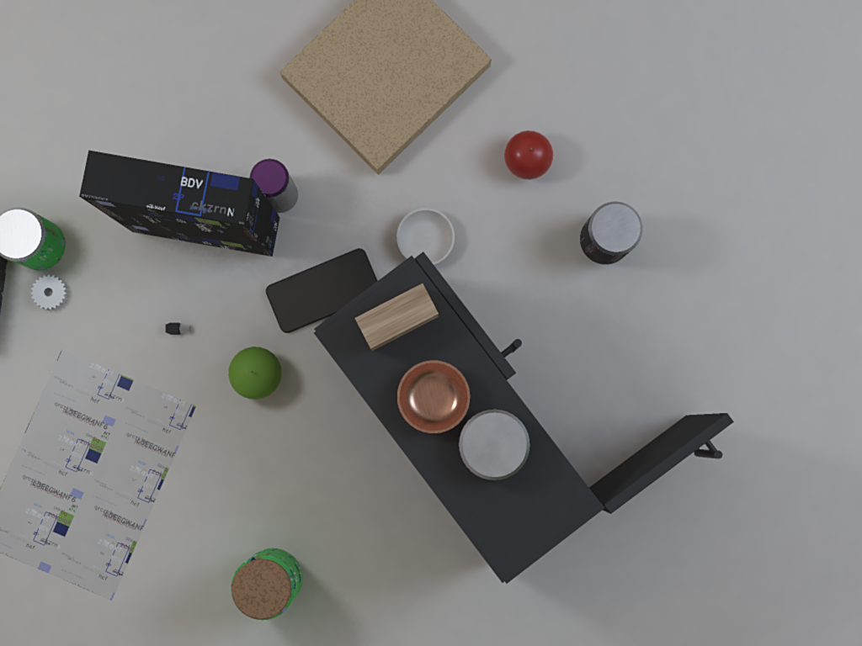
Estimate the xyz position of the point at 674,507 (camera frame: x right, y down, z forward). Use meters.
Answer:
(0.346, 0.262, 1.838)

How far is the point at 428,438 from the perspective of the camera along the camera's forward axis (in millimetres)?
1589

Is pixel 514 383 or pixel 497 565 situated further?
pixel 514 383

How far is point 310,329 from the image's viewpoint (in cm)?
185.7

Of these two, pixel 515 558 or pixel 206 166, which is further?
pixel 206 166

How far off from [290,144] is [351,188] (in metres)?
0.110

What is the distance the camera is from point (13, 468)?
72.41 inches

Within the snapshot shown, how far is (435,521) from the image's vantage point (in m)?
1.835

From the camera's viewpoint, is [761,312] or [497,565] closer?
[497,565]

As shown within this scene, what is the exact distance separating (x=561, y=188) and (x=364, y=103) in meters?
0.309

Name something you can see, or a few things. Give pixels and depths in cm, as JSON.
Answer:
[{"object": "plug", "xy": [177, 328], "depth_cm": 184.4}, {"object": "box", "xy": [181, 203], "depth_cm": 157.9}]

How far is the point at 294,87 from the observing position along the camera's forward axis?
1860 millimetres

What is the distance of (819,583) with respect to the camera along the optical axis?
1830 millimetres

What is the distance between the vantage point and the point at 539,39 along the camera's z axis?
6.210 ft

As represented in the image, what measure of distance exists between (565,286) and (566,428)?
0.670 feet

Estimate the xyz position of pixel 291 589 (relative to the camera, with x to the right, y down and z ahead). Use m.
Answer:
(-0.184, 0.351, 1.707)

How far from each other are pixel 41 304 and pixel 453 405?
0.648 meters

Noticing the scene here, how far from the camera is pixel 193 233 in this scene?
175.1 cm
